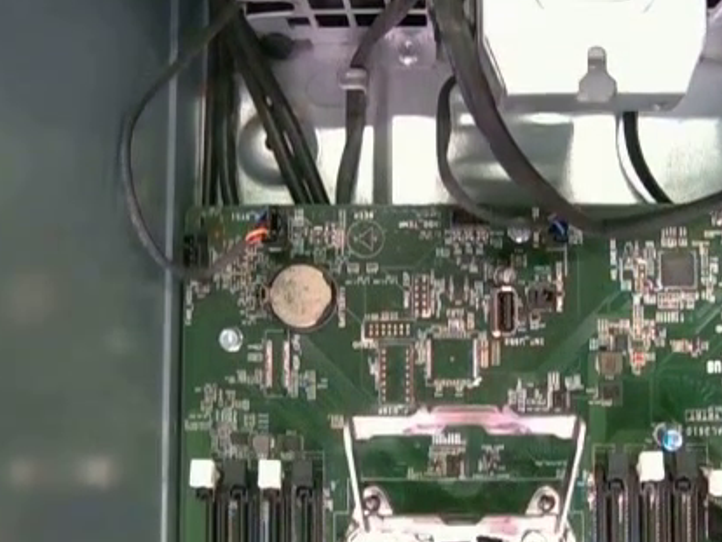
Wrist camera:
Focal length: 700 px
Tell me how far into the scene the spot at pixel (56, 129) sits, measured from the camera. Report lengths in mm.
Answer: I'd estimate 167 millimetres.
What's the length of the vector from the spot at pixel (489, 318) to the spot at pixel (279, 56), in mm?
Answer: Around 120 millimetres.
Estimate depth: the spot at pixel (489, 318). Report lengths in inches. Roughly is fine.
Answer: Close to 9 inches.
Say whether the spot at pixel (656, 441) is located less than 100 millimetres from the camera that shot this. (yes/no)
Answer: No.
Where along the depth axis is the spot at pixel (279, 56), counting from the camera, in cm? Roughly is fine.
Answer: The depth is 25 centimetres.
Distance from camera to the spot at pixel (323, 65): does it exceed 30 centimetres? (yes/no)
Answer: No.
